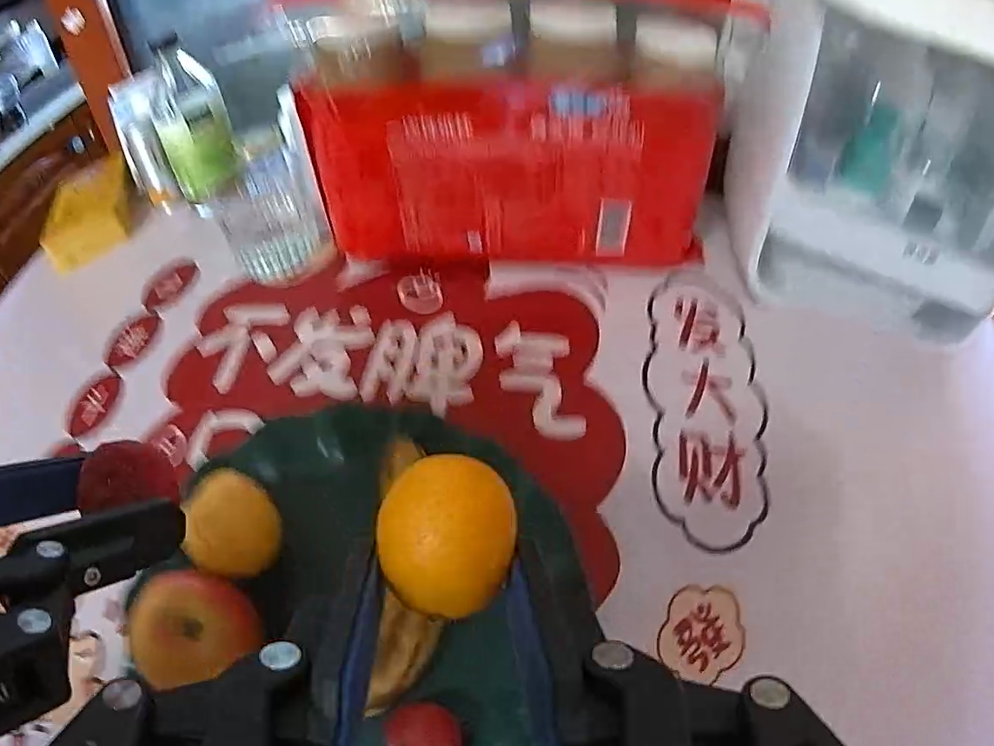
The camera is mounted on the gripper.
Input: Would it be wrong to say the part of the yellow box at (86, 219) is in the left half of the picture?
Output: no
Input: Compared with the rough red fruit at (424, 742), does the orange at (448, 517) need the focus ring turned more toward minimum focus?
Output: yes
